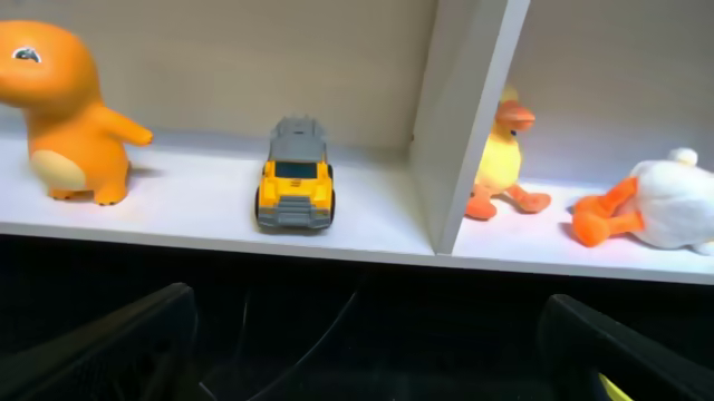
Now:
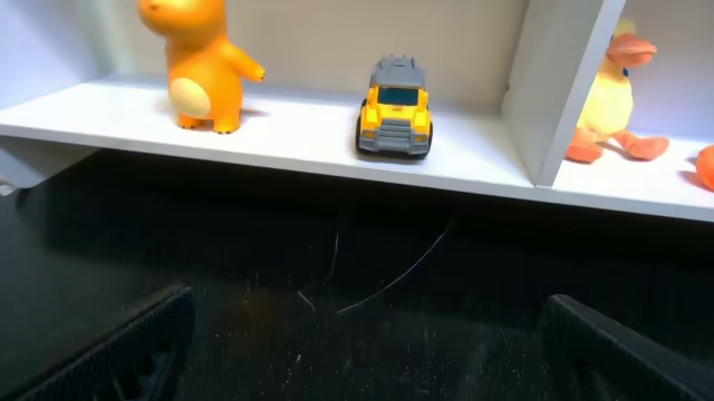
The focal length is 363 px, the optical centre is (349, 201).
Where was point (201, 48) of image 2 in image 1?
[68, 117]
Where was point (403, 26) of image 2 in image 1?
[308, 75]
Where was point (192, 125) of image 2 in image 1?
[67, 195]
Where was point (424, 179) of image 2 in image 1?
[329, 252]
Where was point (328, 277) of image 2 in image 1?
[234, 359]
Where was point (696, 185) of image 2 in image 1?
[572, 239]
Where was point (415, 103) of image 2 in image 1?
[315, 176]
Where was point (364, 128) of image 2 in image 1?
[262, 205]
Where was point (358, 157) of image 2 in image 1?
[260, 230]
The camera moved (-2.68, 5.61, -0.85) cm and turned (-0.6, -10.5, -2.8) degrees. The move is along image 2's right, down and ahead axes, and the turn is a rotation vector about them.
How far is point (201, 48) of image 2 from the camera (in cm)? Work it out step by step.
In image 1: (68, 117)
Lens distortion: small
Corrected for the turn = (68, 117) rotated by (0.6, 10.5, 2.8) degrees = (165, 112)
Shift in y = 112 − 48 = 64 px
Pixels from centre = 112 − 201 = -89 px
Depth = (focal length × move down − pixels from centre × move ahead) / shift = (363 × 5.61 − (-89) × (-0.85)) / 64 = (2036.43 − 75.65) / 64 = 1960.78 / 64 = 30.6 cm
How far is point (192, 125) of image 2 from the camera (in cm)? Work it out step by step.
In image 1: (67, 195)
Lens distortion: small
Corrected for the turn = (67, 195) rotated by (0.6, 10.5, 2.8) degrees = (162, 181)
Shift in y = 181 − 125 = 56 px
Pixels from centre = 181 − 201 = -20 px
Depth = (focal length × move down − pixels from centre × move ahead) / shift = (363 × 5.61 − (-20) × (-0.85)) / 56 = (2036.43 − 17) / 56 = 2019.43 / 56 = 36.1 cm
